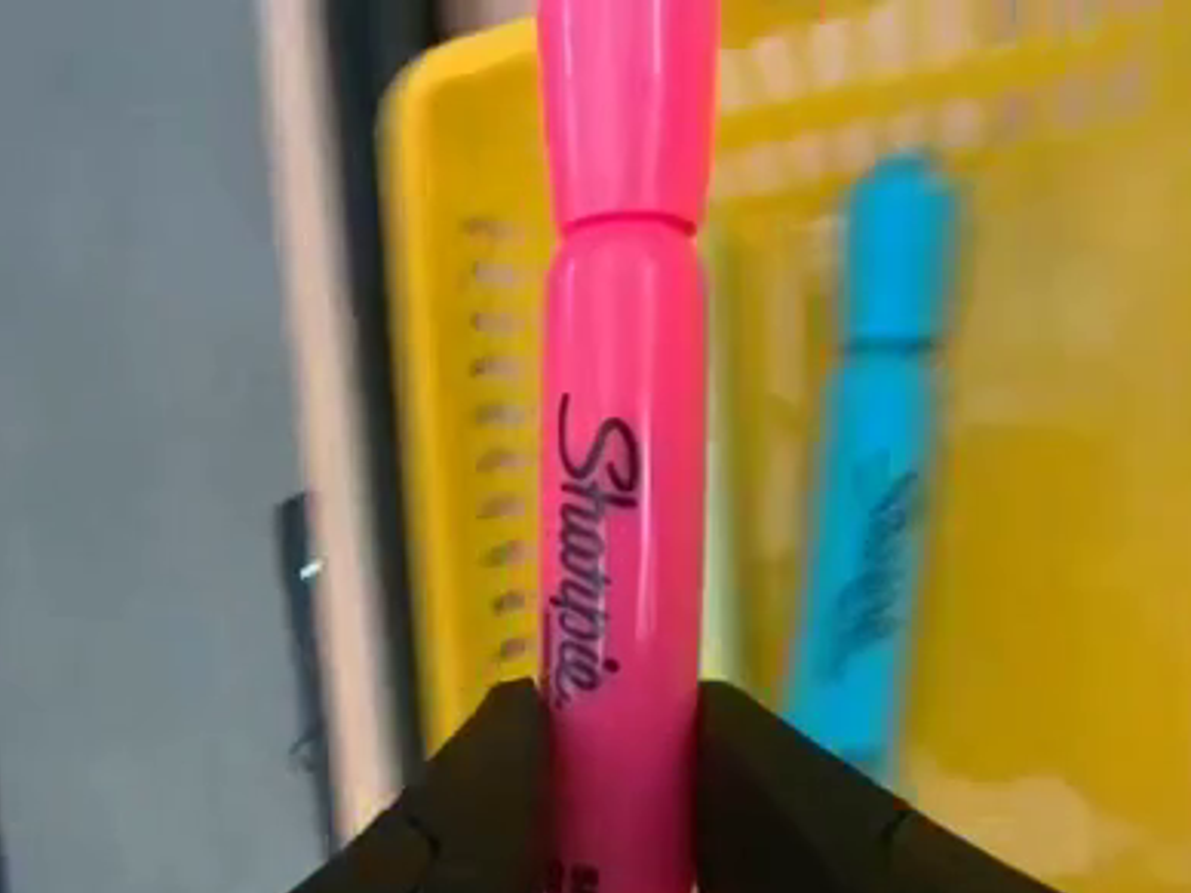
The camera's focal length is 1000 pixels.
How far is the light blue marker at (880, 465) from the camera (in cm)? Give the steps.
Physical span ≈ 1.5 cm
Edge pixels: (821, 459), (928, 470)
Span in the image = √((928 - 821)² + (470 - 459)²) = 108 px
Depth = focal length · physical span / span in the image = 1000 · 1.5 / 108 = 13.9 cm
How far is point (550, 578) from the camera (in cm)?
9.2
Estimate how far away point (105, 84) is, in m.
1.422
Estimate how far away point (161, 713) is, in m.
1.411
